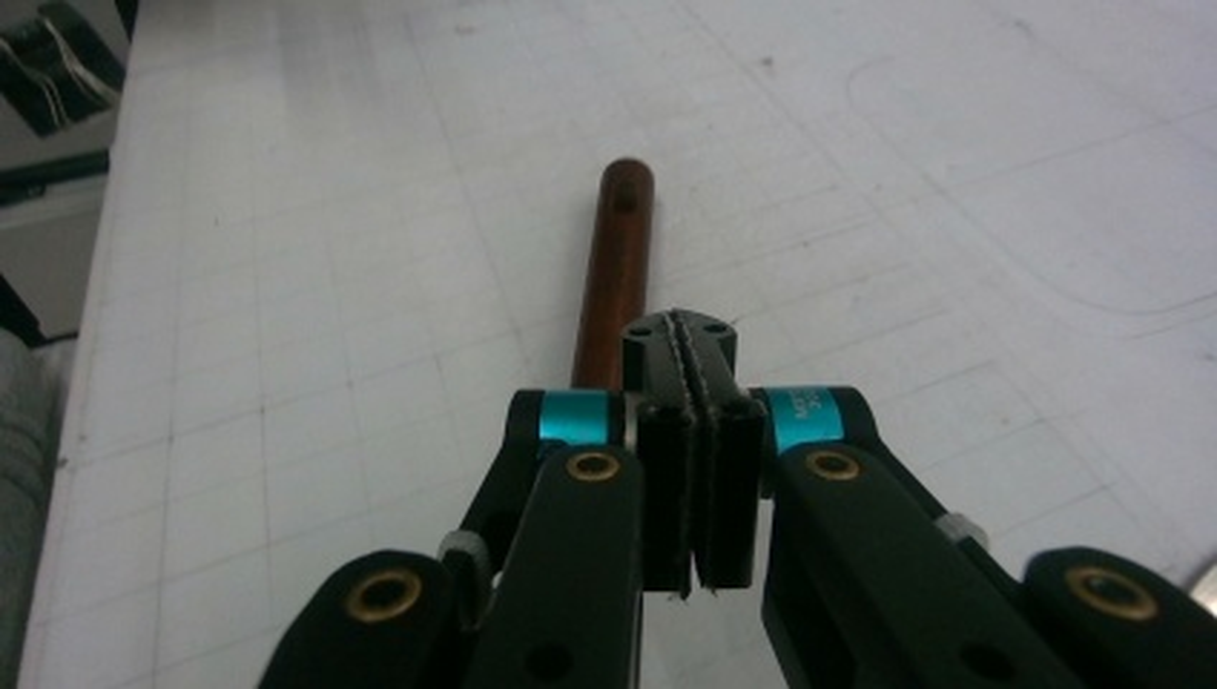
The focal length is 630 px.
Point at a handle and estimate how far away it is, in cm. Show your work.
Pixel: (609, 271)
Endpoints: (590, 270), (647, 279)
Size in the image = √((647 − 590)² + (279 − 270)²) = 58 px
Physical size ≈ 1.6 cm
Distance = focal length × physical size / size in the image = 630 × 1.6 / 58 = 17.4 cm
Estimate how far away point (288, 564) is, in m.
0.144
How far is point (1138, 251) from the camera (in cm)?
18.9
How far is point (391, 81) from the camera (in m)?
0.263
